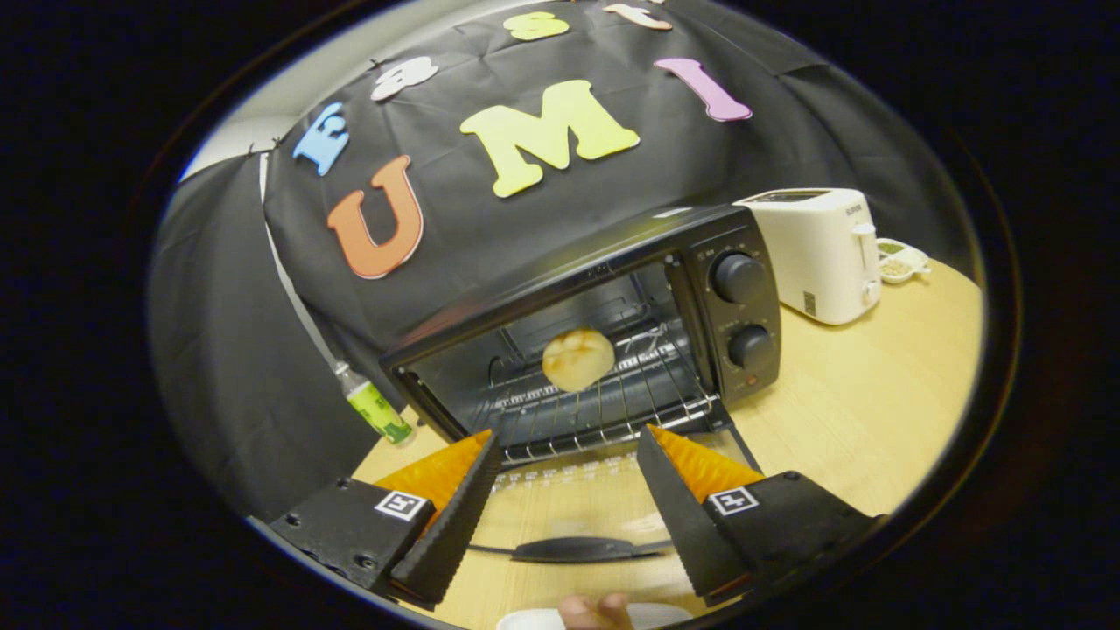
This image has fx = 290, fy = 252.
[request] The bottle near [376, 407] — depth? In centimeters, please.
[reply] 36.4cm
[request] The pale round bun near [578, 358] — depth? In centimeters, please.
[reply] 23.0cm
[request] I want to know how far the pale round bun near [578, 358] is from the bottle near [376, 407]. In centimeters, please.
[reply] 35.6cm
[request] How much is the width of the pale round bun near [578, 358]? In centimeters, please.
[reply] 6.5cm
